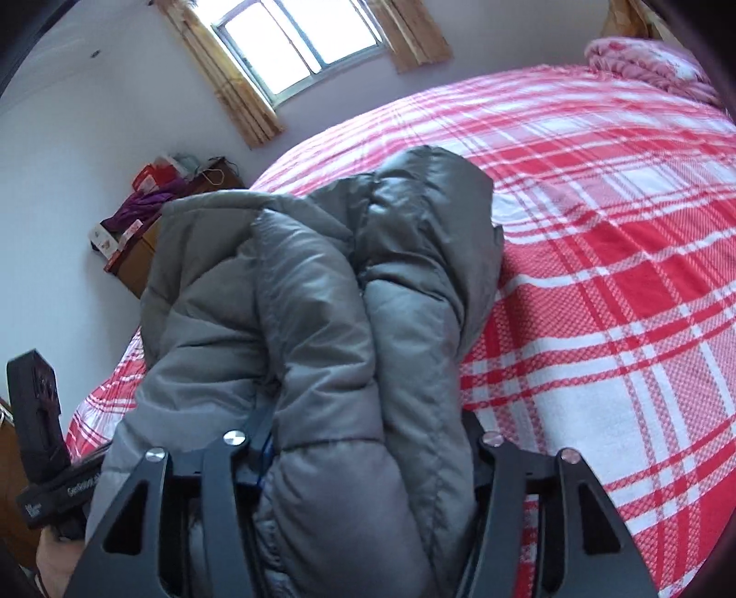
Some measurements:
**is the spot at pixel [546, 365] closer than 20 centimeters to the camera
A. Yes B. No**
A

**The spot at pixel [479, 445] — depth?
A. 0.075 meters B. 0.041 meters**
A

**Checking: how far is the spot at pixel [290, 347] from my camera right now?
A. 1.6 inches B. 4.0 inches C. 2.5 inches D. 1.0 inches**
B

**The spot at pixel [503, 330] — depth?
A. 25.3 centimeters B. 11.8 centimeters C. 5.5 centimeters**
B

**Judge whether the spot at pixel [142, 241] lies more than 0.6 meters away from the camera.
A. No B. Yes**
B

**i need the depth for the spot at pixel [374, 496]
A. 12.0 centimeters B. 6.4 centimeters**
B

